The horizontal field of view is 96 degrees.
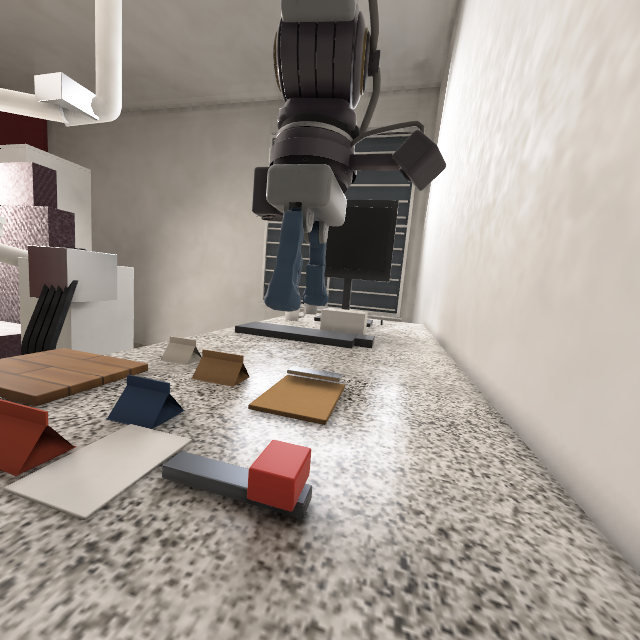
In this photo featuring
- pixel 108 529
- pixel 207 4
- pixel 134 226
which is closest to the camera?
pixel 108 529

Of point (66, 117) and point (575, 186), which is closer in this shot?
point (575, 186)

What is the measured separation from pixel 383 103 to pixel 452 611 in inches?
138.82

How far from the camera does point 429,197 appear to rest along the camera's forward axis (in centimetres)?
244.4

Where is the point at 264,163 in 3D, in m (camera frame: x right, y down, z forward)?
(-0.614, -1.732, 3.154)

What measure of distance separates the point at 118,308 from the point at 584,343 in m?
1.455

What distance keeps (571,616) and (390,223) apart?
1.459m

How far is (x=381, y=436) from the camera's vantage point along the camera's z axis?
0.379m

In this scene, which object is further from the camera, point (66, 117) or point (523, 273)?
point (66, 117)

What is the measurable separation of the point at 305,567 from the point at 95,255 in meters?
1.157

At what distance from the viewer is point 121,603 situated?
0.165 meters

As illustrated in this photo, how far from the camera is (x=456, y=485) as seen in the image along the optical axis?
0.293 m

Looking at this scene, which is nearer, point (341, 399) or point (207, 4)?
point (341, 399)

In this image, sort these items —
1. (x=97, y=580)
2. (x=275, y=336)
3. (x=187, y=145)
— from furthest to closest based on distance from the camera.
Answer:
(x=187, y=145) → (x=275, y=336) → (x=97, y=580)

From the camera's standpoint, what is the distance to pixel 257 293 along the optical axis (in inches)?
130.90

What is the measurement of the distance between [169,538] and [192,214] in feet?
12.517

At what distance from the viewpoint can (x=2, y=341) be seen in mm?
1455

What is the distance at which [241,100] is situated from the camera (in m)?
3.118

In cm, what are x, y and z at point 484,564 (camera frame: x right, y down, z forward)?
(12.0, 17.9, 20.8)

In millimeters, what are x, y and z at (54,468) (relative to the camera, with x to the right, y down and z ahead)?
(-246, 138, 264)

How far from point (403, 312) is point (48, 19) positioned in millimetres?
3890

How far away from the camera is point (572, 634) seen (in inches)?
6.64

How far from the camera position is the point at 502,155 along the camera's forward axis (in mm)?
638
